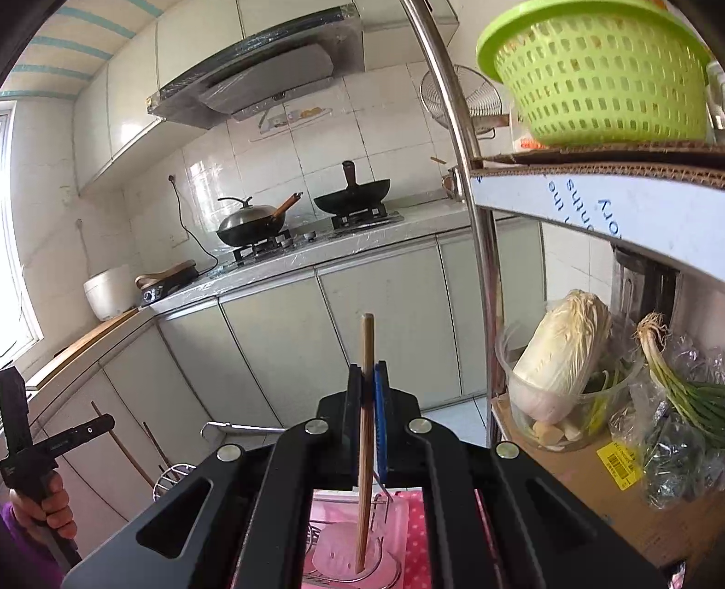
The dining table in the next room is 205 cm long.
Input: Range to the hood located at (268, 82) (cm)?
Output: 98.0 cm from the camera.
Input: What's the length of the vector from the wall tiles located at (319, 146) to the hood located at (268, 82) (cm)?
Output: Close to 43.4 cm.
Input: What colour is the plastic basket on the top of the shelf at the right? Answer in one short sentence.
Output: The basket is light green.
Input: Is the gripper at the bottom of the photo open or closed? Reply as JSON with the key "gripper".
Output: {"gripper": "closed"}
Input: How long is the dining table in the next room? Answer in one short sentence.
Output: The dining table is 205 cm long.
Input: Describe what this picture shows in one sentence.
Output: A kitchen with two pans on the stove under a range hood, a shelf holding a basket and vegetables on the right, and a black gripper with a wooden stick between its fingers in front.
